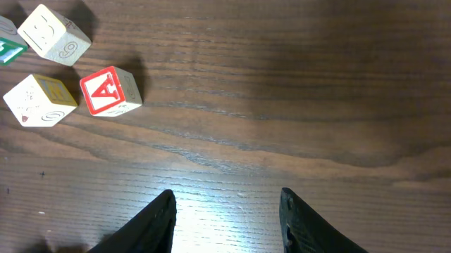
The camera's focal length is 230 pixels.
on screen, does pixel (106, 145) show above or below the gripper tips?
Pixel (106, 145) appears above the gripper tips in the photo.
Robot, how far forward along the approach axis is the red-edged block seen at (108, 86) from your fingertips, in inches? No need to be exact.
The forward offset of the red-edged block seen at (108, 86) from the gripper's fingertips along the approach axis is 4 inches.
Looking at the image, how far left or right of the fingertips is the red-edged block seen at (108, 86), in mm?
To line the gripper up with the red-edged block seen at (108, 86), it needs to move 85 millimeters to the left.
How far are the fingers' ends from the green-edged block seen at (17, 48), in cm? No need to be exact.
The gap between the jaw tips and the green-edged block seen at (17, 48) is about 23 centimeters.
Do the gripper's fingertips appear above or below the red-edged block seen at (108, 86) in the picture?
The gripper's fingertips appear below the red-edged block seen at (108, 86) in the picture.
